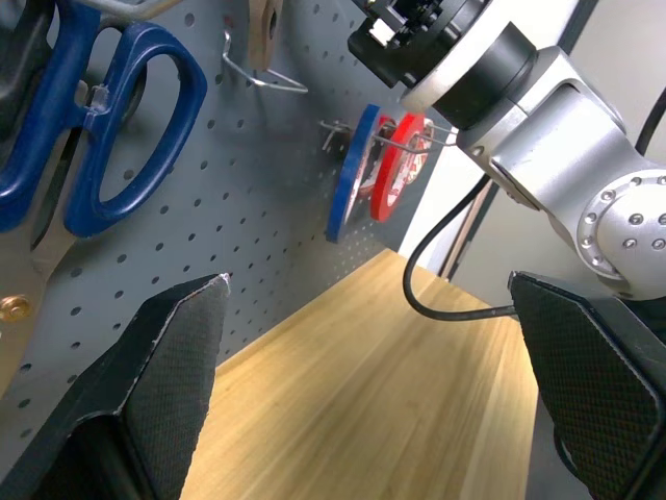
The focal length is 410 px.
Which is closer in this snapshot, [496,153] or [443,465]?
[496,153]

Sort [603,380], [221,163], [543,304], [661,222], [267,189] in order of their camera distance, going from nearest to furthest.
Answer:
[603,380] < [543,304] < [661,222] < [221,163] < [267,189]

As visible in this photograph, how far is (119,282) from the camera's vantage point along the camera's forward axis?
0.233 meters

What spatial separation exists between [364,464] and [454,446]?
10.1 cm

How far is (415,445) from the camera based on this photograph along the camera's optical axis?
0.379 m

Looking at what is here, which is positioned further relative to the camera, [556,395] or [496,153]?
[496,153]

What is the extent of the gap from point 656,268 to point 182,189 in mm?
242

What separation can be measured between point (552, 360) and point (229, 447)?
0.295m

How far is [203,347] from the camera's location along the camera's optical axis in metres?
0.087

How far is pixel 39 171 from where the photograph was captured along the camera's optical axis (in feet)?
0.391

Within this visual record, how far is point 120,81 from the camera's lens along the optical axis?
0.408ft

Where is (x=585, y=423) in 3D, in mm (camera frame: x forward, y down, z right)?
(72, 31, 46)

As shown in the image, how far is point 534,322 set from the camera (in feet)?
0.307

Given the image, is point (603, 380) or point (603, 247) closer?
point (603, 380)

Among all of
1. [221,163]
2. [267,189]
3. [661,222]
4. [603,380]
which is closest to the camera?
[603,380]

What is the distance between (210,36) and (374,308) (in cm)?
40.3

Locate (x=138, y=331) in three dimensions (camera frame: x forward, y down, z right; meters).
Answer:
(0.070, 0.014, -0.033)

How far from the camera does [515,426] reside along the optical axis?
44.0 cm

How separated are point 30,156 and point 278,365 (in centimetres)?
32.1

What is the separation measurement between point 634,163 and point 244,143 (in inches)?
8.21

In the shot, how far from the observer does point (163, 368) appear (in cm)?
6.8

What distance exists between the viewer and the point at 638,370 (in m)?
0.062

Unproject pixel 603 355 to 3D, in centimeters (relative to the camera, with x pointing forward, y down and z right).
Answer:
(6.8, 1.7, 4.6)
